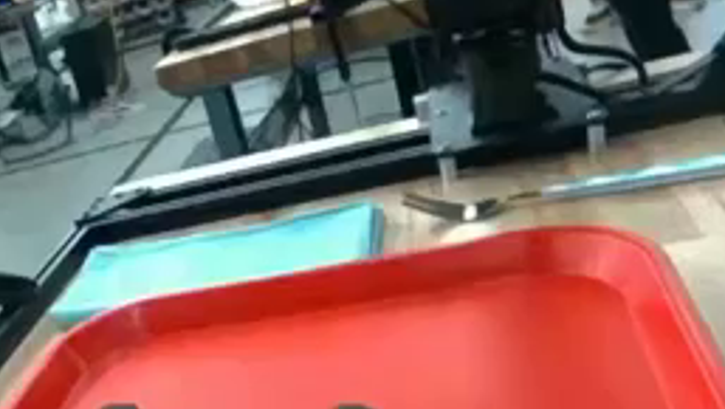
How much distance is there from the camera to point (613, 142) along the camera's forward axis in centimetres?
71.8

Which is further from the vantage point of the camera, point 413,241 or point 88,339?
point 413,241

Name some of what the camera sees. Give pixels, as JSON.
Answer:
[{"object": "tray", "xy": [385, 401]}]

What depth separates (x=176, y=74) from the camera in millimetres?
1796

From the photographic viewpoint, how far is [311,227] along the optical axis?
0.68 m

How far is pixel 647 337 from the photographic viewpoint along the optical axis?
45.5 centimetres

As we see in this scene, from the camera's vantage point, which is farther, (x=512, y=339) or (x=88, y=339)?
(x=88, y=339)

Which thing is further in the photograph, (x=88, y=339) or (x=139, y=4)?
(x=139, y=4)

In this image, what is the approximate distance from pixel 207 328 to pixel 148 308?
1.79 inches

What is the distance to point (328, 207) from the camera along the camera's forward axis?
705mm

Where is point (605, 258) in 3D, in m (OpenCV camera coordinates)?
(0.125, 0.030, 0.520)

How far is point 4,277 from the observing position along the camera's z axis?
2.140 feet

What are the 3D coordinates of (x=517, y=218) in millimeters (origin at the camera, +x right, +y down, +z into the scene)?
(96, 11, 628)

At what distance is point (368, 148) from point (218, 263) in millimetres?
213

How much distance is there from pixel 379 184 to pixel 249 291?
218 mm

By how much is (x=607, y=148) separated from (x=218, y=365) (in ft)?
1.13

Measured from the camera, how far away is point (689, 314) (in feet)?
1.37

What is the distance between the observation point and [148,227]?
2.584 ft
